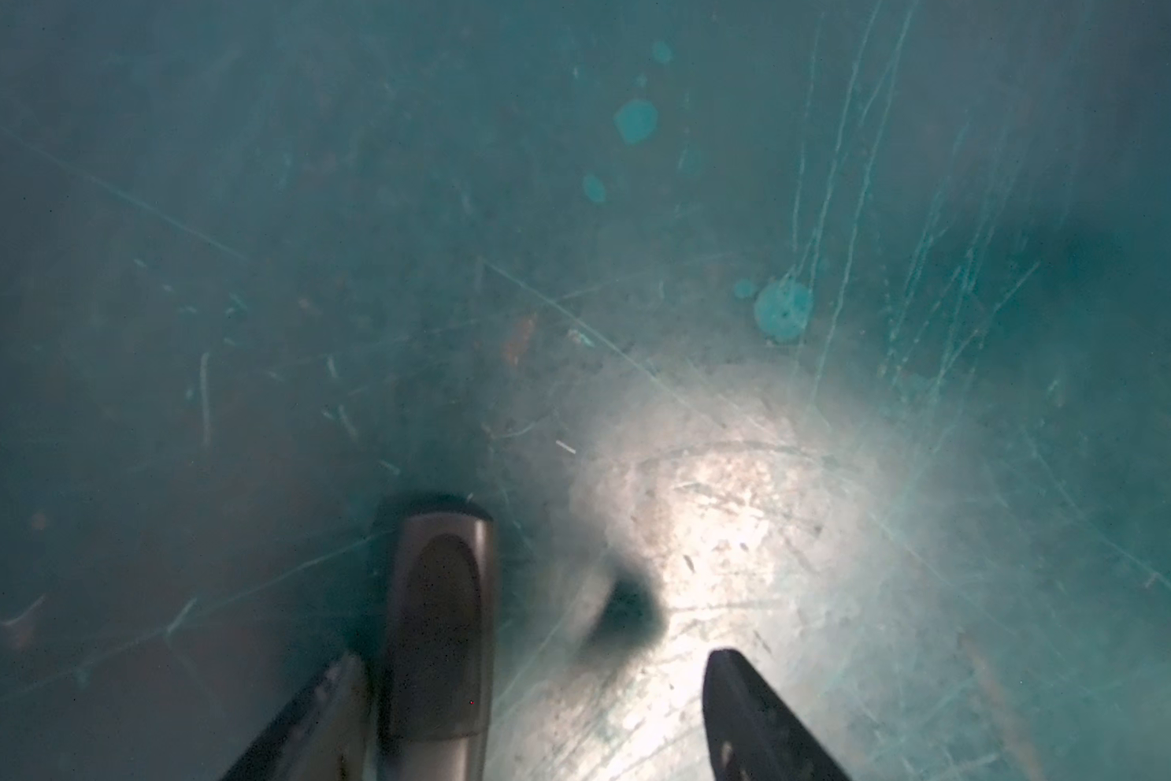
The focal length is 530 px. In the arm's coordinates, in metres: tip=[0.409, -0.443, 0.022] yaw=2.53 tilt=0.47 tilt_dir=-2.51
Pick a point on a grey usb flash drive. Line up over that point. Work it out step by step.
Grey usb flash drive: pixel (442, 634)
Spot straight below the gripper: (540, 634)
Error right in the picture ≈ -0.017 m
Error up in the picture ≈ 0.004 m
Picture right, in the arm's axes = (cos(yaw), sin(yaw)) = (cos(2.53), sin(2.53)) = (-0.819, 0.574)
Picture up, in the arm's axes = (-sin(yaw), cos(yaw)) = (-0.574, -0.819)
Move = error right * picture right + error up * picture up = -0.017 * (-0.819, 0.574) + 0.004 * (-0.574, -0.819) = (0.012, -0.013) m
Goal = tip + move = (0.409, -0.443) + (0.012, -0.013) = (0.421, -0.456) m
Length of the move = sqrt(0.012^2 + (-0.013)^2) = 0.018 m
Lined up already (within 0.02 m)? 0.018 < 0.02, so yes
